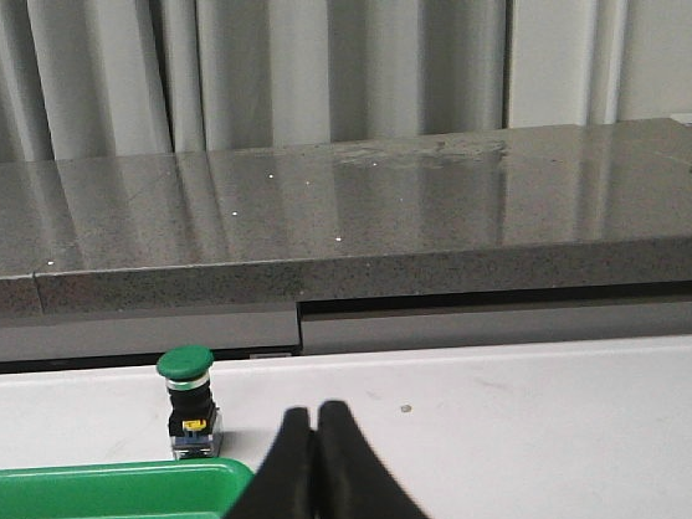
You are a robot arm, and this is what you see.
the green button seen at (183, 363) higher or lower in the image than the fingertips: Higher
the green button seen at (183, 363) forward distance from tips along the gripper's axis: 27 centimetres
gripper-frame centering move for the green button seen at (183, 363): Left by 9 centimetres, down by 12 centimetres
